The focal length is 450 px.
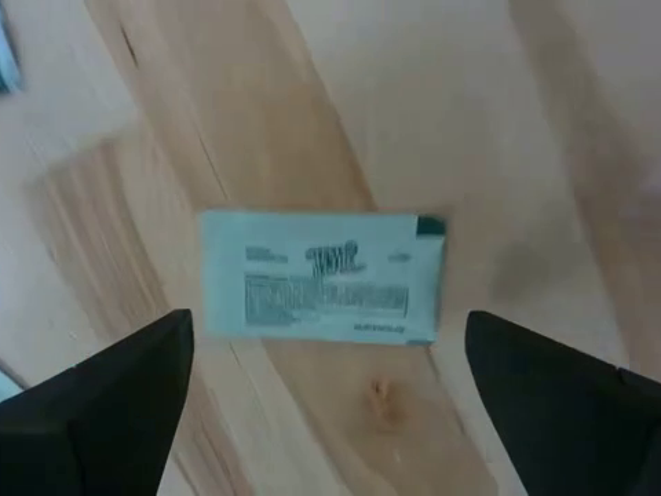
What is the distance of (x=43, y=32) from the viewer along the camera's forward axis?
0.103 meters

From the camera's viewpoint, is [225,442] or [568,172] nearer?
[568,172]

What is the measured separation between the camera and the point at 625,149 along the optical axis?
0.111 m

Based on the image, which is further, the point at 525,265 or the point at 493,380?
the point at 525,265

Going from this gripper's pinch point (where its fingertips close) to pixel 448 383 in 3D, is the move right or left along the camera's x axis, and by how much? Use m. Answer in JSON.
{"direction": "right", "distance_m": 0.032}

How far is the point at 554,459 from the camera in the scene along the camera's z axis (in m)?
0.080

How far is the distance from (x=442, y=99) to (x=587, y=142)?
1.41 inches

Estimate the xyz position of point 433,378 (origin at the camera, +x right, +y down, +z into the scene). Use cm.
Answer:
(2.8, 3.6, 12.7)

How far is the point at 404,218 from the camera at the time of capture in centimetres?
11.5

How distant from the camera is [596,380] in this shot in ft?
0.240

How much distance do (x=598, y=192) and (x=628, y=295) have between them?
2.9 centimetres

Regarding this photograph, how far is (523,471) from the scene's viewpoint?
88mm

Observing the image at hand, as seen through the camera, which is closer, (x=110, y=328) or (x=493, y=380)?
(x=493, y=380)

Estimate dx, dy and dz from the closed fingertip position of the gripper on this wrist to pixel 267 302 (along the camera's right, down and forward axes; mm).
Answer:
(-18, -5, 11)

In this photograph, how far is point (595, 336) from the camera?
12.4 cm

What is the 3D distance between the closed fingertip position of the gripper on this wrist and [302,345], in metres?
0.018

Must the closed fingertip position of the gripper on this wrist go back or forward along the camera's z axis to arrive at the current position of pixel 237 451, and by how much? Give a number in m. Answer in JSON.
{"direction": "forward", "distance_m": 0.024}

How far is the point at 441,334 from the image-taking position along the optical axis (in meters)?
0.124

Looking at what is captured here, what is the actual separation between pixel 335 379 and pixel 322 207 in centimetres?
5.0

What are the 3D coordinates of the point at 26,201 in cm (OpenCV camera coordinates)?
(-8.2, -1.3, 11.4)

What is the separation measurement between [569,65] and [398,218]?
0.051m

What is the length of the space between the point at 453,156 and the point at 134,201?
0.270 ft

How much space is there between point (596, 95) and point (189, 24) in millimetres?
96

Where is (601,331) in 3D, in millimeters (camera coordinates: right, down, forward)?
(71, 22, 123)

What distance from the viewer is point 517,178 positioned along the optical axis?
0.370 ft
